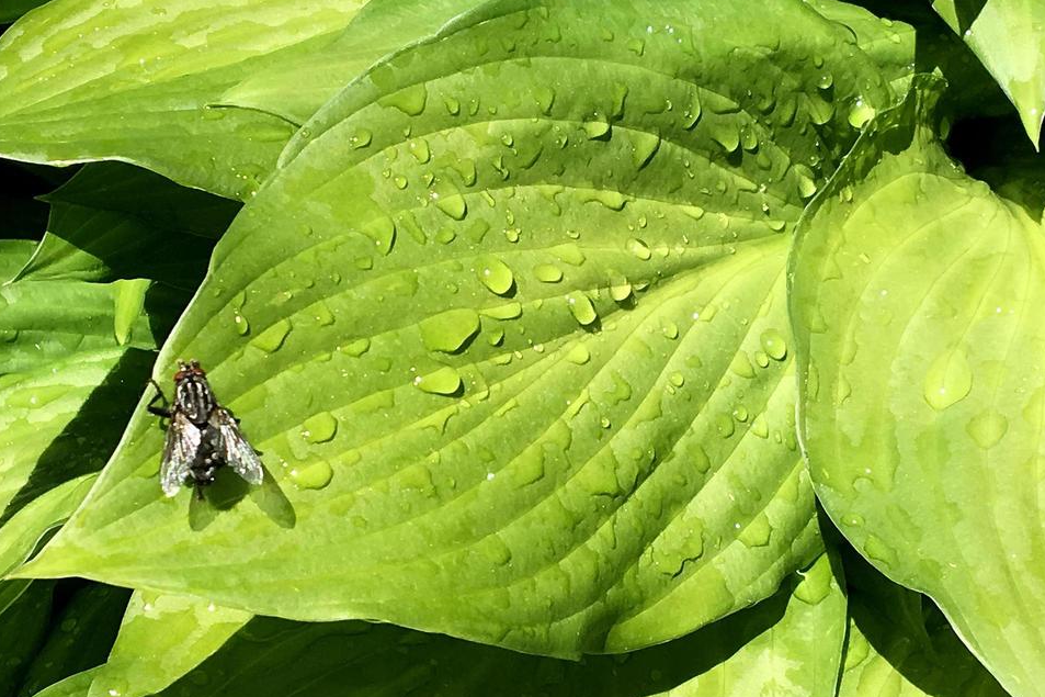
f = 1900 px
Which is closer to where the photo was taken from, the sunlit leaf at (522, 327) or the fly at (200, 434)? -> Pretty sure it's the fly.
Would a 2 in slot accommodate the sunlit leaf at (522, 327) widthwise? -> Nope.
